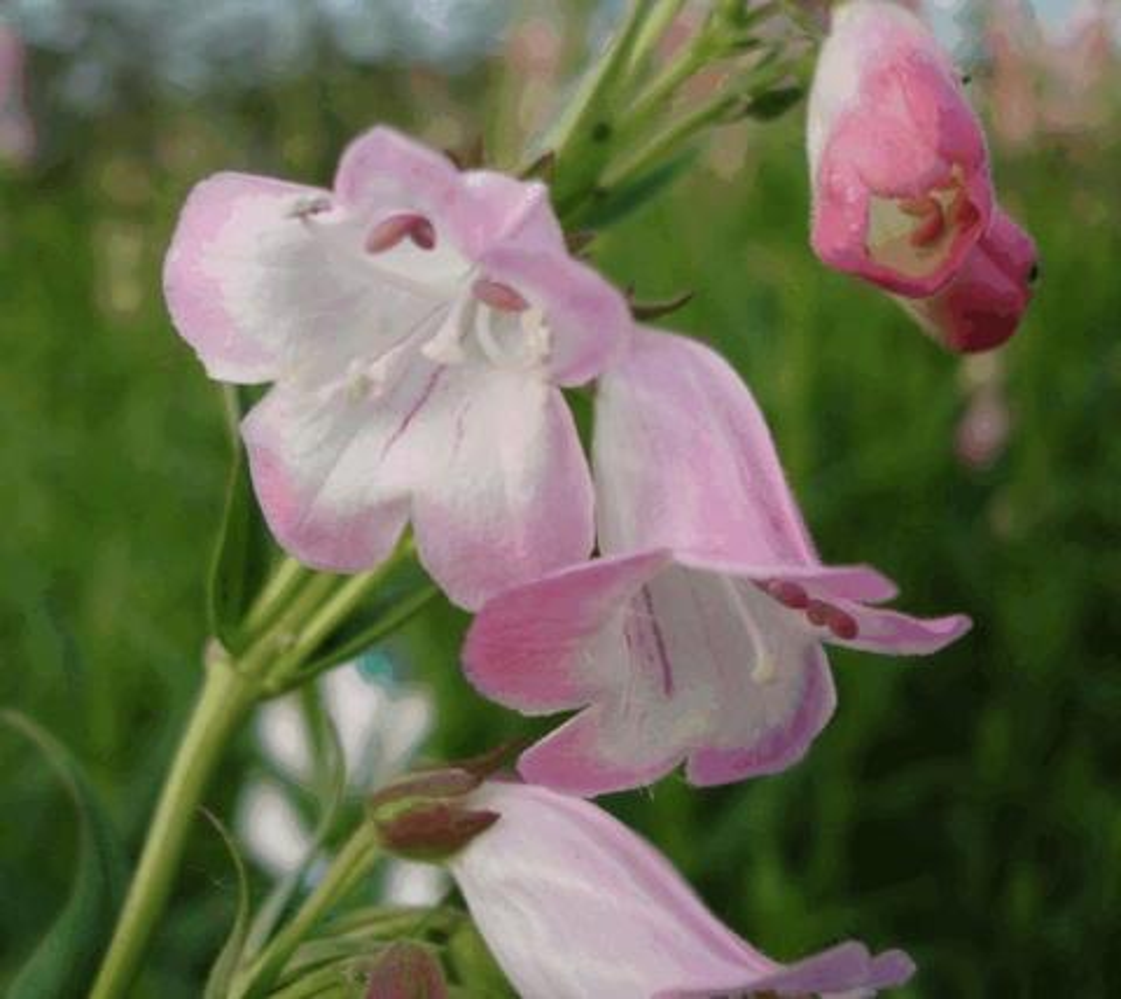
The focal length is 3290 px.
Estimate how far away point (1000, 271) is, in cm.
19.3
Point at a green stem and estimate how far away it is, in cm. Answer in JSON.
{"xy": [332, 617], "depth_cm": 21.7}
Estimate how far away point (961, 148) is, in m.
0.187
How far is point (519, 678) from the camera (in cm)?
18.4
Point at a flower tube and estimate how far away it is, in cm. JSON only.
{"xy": [685, 598], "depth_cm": 20.4}
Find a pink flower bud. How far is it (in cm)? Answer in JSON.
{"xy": [984, 292], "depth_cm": 19.3}
